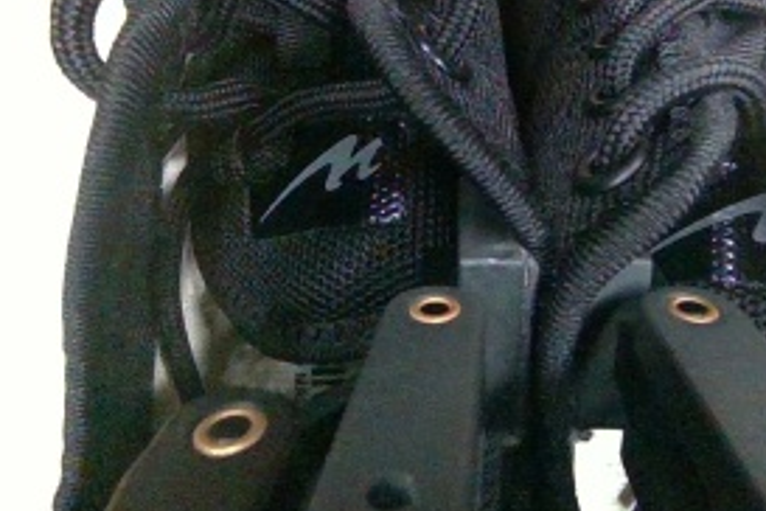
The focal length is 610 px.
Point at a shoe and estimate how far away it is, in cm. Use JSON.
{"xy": [296, 88], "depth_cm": 9.9}
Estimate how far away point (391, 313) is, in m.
0.076
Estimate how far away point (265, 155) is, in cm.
10.1
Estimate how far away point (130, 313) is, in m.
0.090
